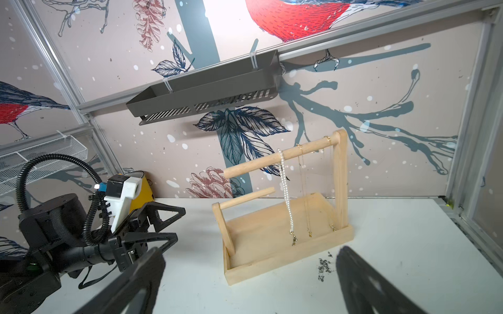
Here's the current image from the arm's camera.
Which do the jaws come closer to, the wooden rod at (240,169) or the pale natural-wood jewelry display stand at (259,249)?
wooden rod
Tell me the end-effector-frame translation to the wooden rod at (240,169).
2.0 cm left, 7.2 cm down, 20.5 cm forward
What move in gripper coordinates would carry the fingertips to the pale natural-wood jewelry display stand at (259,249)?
2.1 cm right, 31.4 cm down, 24.0 cm forward
